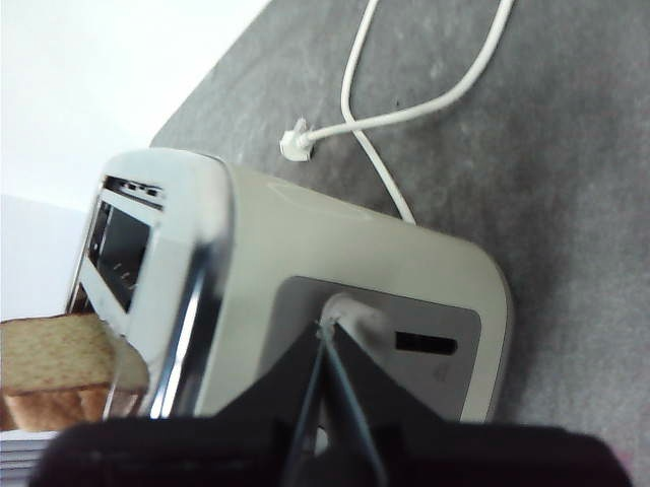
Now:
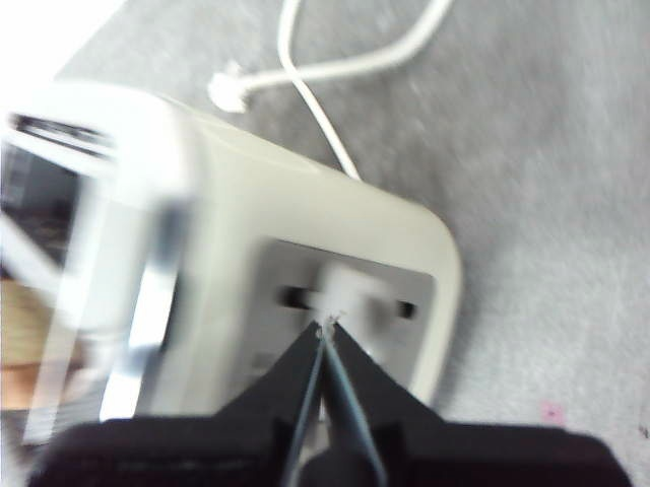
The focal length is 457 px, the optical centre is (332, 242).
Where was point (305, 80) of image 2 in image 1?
[362, 129]
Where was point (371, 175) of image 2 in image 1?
[423, 213]
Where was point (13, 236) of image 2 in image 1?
[98, 277]
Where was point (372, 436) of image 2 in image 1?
on the gripper
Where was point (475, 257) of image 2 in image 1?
[529, 293]
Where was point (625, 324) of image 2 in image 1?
out of view
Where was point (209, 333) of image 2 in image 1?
[238, 359]
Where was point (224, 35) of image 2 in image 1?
[294, 93]
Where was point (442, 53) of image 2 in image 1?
[489, 93]
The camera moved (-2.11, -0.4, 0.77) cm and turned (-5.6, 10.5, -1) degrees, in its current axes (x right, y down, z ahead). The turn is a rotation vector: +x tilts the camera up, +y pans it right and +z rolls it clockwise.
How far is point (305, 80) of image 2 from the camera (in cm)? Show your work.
Same point in image 1: (362, 129)
Lens distortion: small
With the camera's turn undone = (362, 129) rotated by (5.6, -10.5, 1) degrees = (280, 79)
Parallax in x = 280 - 305 = -25 px
Pixels from centre = 280 - 332 = -52 px
Depth = (focal length * move right - pixels from centre * move ahead) / parallax = (457 * (-2.11) - (-52) * 0.77) / (-25) = (-964.27 - (-40.04)) / (-25) = -924.23 / (-25) = 37.0 cm
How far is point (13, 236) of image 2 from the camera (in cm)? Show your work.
Same point in image 1: (98, 277)
Lens distortion: small
With the camera's turn undone = (98, 277) rotated by (5.6, -10.5, 1) degrees = (-20, 228)
Parallax in x = -20 - 13 = -33 px
Pixels from centre = -20 - 332 = -352 px
Depth = (focal length * move right - pixels from centre * move ahead) / parallax = (457 * (-2.11) - (-352) * 0.77) / (-33) = (-964.27 - (-271.04)) / (-33) = -693.23 / (-33) = 21.0 cm
